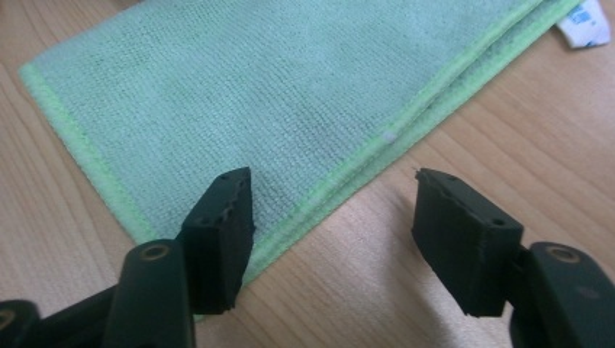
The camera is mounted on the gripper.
Q1. Camera-to-point [438, 248] range?
A) 3 inches
B) 2 inches
A1. A

Q2. If you measured straight from point [38, 84] to point [370, 92] with a ruler, what would you get?
A) 9 inches
B) 27 inches
C) 16 inches
D) 6 inches
A2. D

Q3. hey which is further back, point [370, 92] or point [38, 84]
A) point [38, 84]
B) point [370, 92]
A3. A

Q4. Say the depth of point [256, 26].
A4. 5 inches.

Q5. Check if point [50, 100] is closer to camera than point [335, 308].
A) Yes
B) No
A5. B

Q6. distance from camera to point [193, 132]?
A) 9 inches
B) 12 inches
C) 4 inches
D) 6 inches
A6. C

